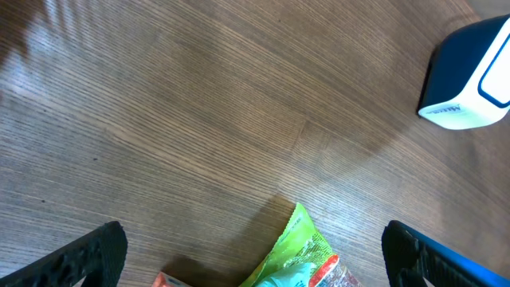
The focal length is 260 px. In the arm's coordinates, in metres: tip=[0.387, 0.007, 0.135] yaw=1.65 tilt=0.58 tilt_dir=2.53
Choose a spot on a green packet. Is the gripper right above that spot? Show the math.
Green packet: pixel (301, 246)
Where the gripper would land: (190, 178)
Gap right in the picture ~ 0.108 m
Gap up in the picture ~ -0.074 m
Picture right, in the arm's axes = (cos(yaw), sin(yaw)) = (cos(1.65), sin(1.65)) = (-0.079, 0.997)
Picture up, in the arm's axes = (-sin(yaw), cos(yaw)) = (-0.997, -0.079)
Move = gap right * picture right + gap up * picture up = 0.108 * (-0.079, 0.997) + (-0.074) * (-0.997, -0.079) = (0.065, 0.114) m
New position = tip + move = (0.387, 0.007) + (0.065, 0.114) = (0.452, 0.121) m
Distance to move = sqrt(0.065**2 + 0.114**2) = 0.131 m
Lined up (within 0.02 m)? 0.131 >= 0.02, so no
